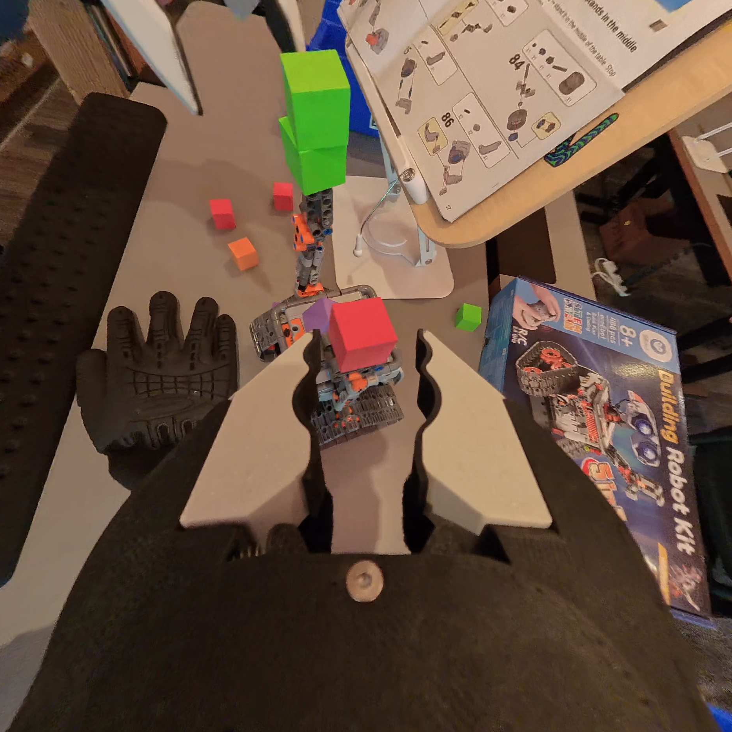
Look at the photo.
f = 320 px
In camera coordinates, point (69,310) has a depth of 338 millimeters.
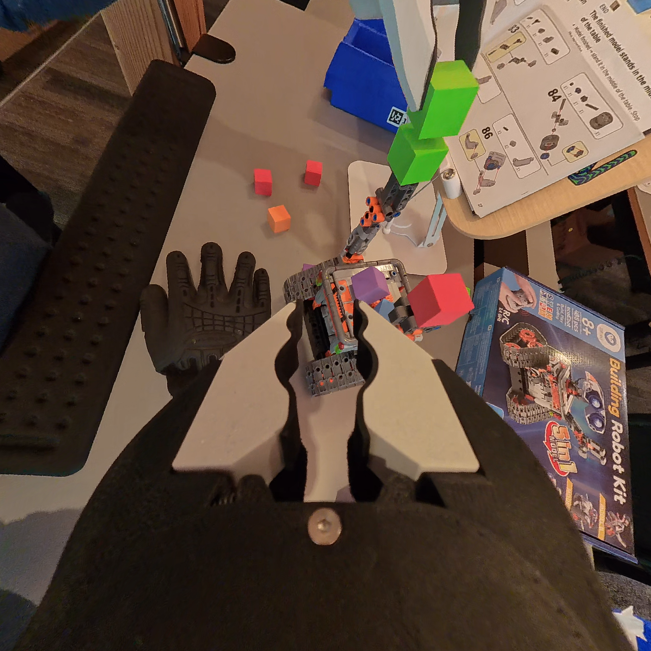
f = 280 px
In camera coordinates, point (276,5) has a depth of 638 millimeters.
